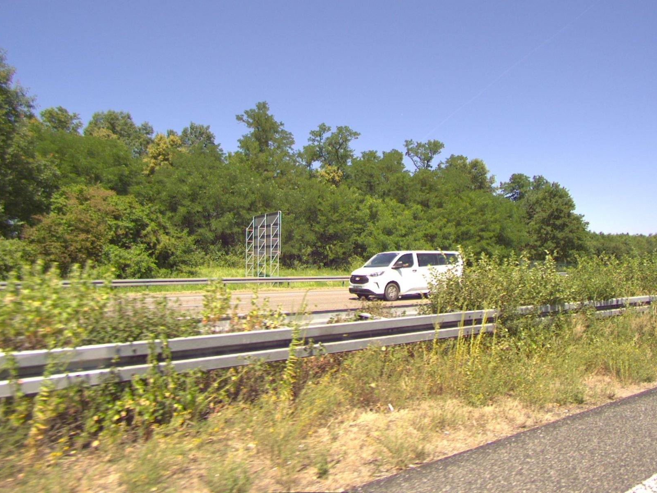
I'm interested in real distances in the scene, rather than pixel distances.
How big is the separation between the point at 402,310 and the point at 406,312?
68 millimetres

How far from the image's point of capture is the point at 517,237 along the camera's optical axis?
50123 mm

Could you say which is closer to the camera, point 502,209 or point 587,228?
point 502,209

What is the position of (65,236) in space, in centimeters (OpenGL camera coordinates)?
(-1458, 55, -2186)

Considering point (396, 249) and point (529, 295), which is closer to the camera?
point (529, 295)

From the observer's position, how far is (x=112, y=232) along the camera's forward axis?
23.4 metres

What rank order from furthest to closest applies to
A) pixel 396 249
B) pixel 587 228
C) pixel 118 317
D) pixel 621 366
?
pixel 587 228
pixel 396 249
pixel 621 366
pixel 118 317

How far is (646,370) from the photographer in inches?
203

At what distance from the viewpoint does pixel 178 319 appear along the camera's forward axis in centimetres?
374

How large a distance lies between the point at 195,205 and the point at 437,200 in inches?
1124

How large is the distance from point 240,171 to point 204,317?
38.3 metres

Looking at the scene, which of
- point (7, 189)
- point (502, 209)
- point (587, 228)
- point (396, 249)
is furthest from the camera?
point (587, 228)

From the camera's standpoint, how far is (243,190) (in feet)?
120

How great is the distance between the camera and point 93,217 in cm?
2327

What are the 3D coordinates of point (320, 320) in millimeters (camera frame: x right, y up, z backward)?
(-93, -762, -4352)

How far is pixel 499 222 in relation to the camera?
48996mm

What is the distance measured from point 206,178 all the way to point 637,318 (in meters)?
36.2

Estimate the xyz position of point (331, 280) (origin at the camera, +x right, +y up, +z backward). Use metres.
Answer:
(0.23, -2.32, -28.40)

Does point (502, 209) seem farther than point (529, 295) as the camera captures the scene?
Yes

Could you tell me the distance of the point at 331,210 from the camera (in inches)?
1526

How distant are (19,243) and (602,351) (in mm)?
24420

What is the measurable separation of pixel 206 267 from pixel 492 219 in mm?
31809

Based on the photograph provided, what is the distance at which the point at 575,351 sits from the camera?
5.47 meters
